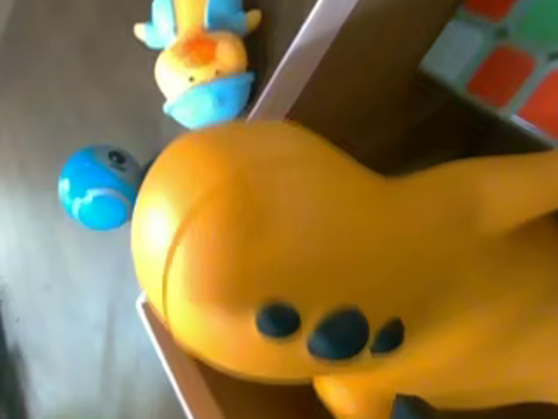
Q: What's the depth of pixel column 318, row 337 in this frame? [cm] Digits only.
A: 12.4
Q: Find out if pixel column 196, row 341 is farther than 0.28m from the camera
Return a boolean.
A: false
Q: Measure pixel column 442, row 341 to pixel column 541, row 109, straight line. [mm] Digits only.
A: 66
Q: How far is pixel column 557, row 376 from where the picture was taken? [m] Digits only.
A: 0.160
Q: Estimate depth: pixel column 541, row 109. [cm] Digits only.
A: 16.0
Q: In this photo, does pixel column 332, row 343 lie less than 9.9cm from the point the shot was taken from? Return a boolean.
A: false
